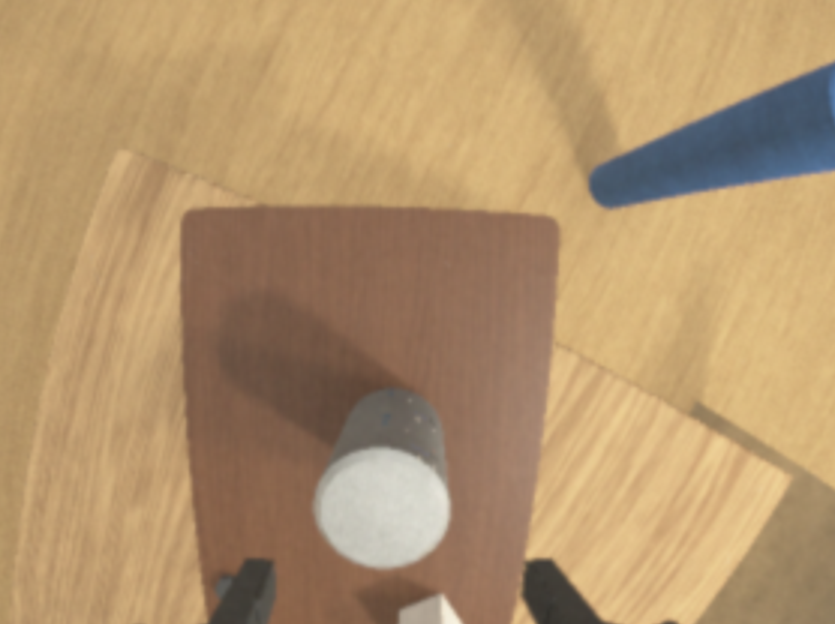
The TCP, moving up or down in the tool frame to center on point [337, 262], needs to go 3.9 inches up.
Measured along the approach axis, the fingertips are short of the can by 4.4 inches.
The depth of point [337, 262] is 13.9 inches.
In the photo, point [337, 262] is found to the left of the gripper.
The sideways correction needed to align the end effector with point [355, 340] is 0.7 inches to the left.
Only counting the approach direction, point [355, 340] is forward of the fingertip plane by 9.1 inches.
